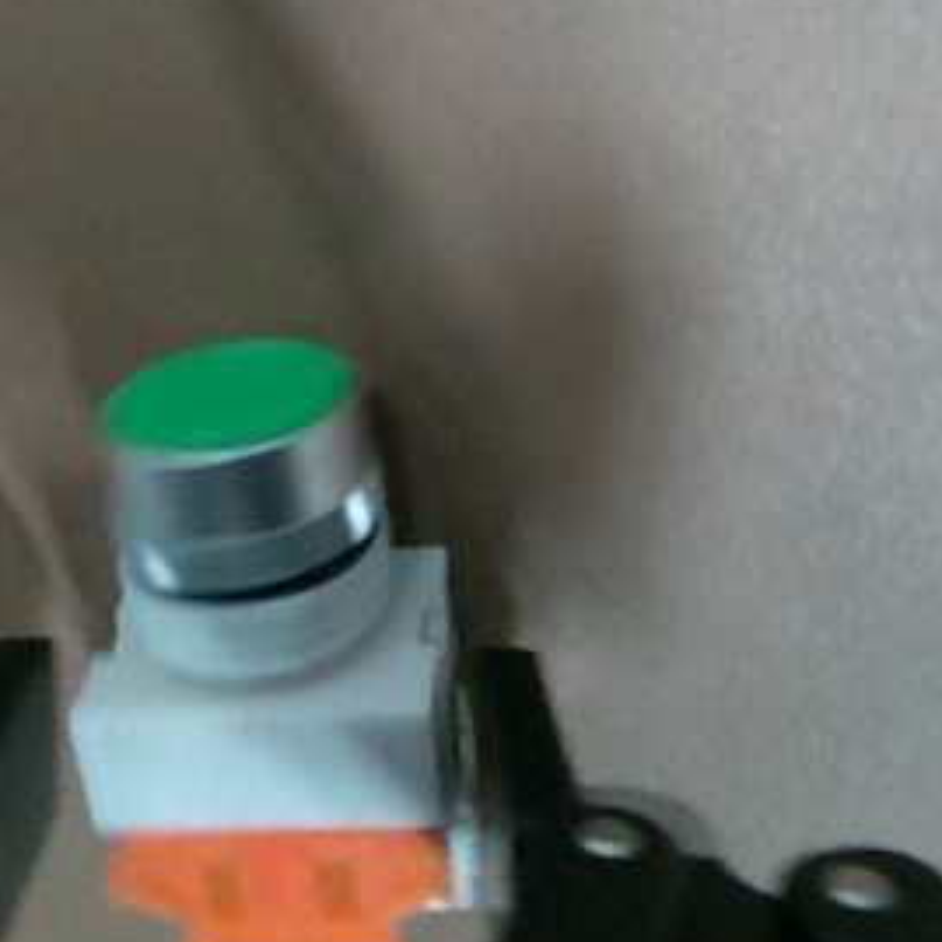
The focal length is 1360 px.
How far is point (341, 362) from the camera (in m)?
0.136
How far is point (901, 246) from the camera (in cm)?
13.3
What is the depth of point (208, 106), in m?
0.136
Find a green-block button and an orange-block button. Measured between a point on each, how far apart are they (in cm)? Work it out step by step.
Green-block button: at (229, 397), depth ≈ 12.8 cm
Orange-block button: at (274, 905), depth ≈ 13.2 cm
Gap across the image ≈ 5.0 cm
Depth gap = 13.2 - 12.8 = 0.4 cm
Distance = sqrt(gap across the image^2 + depth gap^2) = sqrt(5.0^2 + 0.4^2) = 5.0 cm
